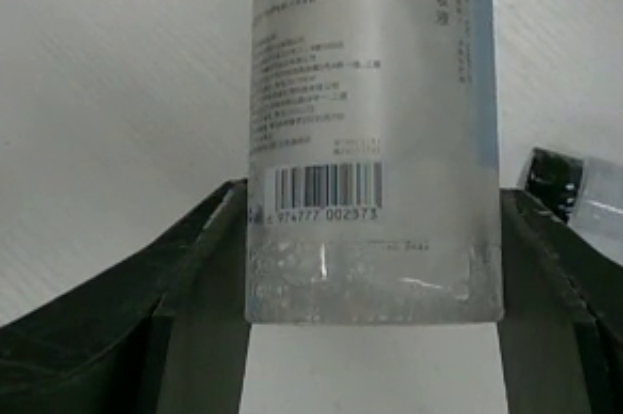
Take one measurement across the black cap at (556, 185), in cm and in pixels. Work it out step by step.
True span ≈ 2.0 cm
Edge pixels: (526, 175), (576, 192)
Apparent span = √((576 - 526)² + (192 - 175)²) = 53 px
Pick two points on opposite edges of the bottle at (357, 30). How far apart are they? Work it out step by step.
True span ≈ 3.8 cm
Edge pixels: (252, 30), (491, 30)
Apparent span = 491 - 252 = 239 px
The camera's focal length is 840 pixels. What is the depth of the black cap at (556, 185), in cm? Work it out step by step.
Depth = focal length · true span / apparent span = 840 · 2.0 / 53 = 31.7 cm
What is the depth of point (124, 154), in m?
0.354
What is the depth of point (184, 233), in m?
0.117
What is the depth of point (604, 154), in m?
0.346
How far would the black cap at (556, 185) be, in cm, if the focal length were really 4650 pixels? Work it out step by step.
Depth = focal length · true span / apparent span = 4650 · 2.0 / 53 = 175.5 cm
